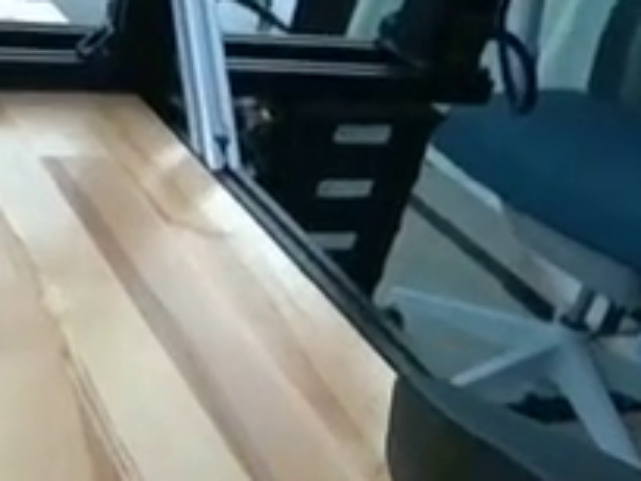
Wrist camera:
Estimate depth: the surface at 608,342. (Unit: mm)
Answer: 2079 millimeters.
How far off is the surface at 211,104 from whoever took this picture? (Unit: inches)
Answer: 23.0 inches.
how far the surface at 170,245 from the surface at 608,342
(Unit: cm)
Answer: 171.7 centimeters.
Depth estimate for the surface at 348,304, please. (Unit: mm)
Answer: 477 millimeters.
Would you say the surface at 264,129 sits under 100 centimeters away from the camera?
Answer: Yep.
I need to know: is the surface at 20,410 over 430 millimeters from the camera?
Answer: Nope.
